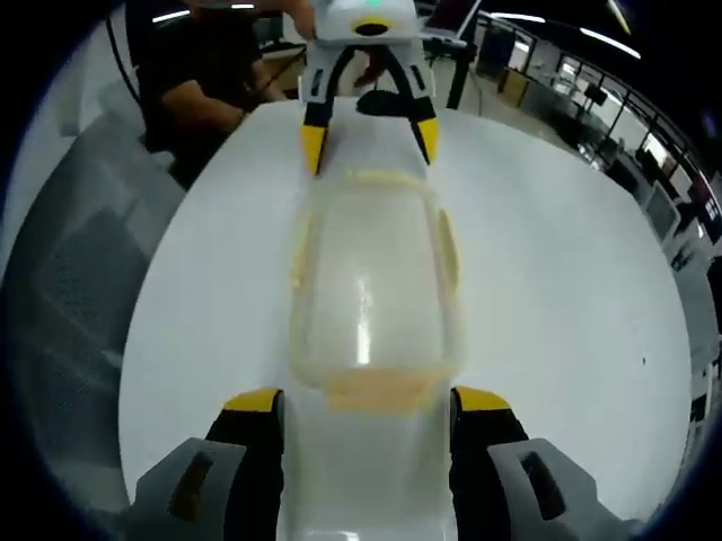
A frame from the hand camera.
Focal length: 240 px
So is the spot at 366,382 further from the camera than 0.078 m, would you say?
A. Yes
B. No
A
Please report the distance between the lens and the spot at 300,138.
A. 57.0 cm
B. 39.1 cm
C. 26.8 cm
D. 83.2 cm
C
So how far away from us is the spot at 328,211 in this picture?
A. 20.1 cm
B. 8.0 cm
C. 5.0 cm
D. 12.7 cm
A
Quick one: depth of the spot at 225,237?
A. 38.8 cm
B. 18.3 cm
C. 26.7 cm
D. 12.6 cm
B
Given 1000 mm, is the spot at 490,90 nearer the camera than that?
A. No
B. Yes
A
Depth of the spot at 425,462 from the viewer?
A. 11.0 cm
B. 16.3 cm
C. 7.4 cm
A
